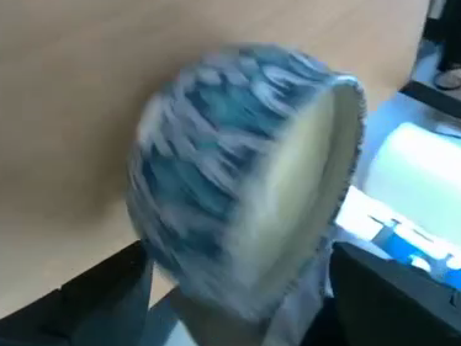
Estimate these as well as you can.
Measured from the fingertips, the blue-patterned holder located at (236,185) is 38 mm away.
